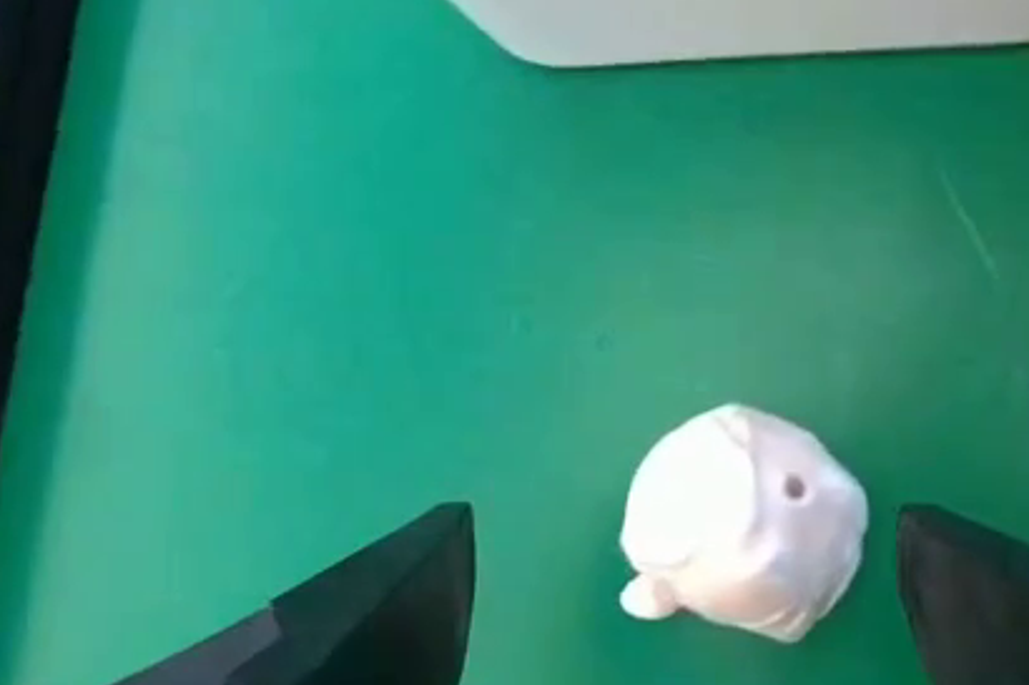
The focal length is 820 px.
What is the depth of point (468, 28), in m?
0.160
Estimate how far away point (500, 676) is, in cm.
14.4
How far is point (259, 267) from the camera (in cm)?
16.8
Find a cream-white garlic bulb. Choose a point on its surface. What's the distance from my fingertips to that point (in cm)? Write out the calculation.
Where the fingertips would meet: pixel (697, 554), depth ≈ 11.0 cm
Cream-white garlic bulb: pixel (746, 525), depth ≈ 11.1 cm
Ahead = object depth − fingertip depth = 11.1 − 11.0 = 0.1 cm
Right of the fingertips ≈ 0.7 cm
Down from the fingertips ≈ -0.4 cm
Total distance = √(ahead² + right² + down²) = √(0.1² + 0.7² + (-0.4)²) = 0.8 cm
